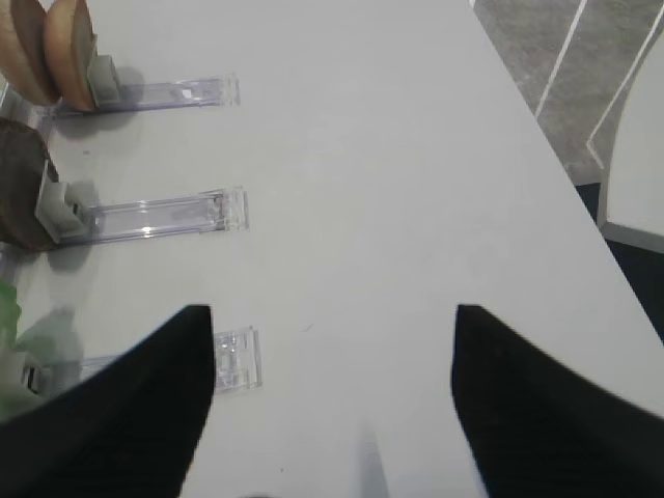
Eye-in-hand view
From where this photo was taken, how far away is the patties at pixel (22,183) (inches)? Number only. 13.4
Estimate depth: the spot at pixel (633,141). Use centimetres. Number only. 51.0
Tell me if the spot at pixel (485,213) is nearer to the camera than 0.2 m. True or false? false
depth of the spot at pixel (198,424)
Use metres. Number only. 0.110
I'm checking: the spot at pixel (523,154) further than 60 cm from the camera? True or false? false
